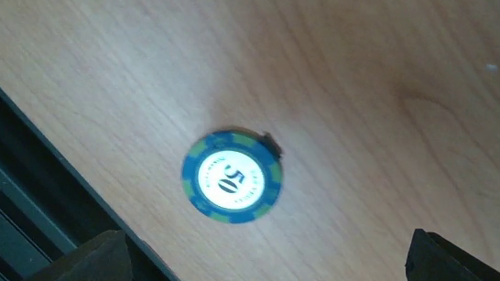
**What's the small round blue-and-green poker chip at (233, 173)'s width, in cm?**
Side to side, the width of the small round blue-and-green poker chip at (233, 173) is about 3.9 cm.

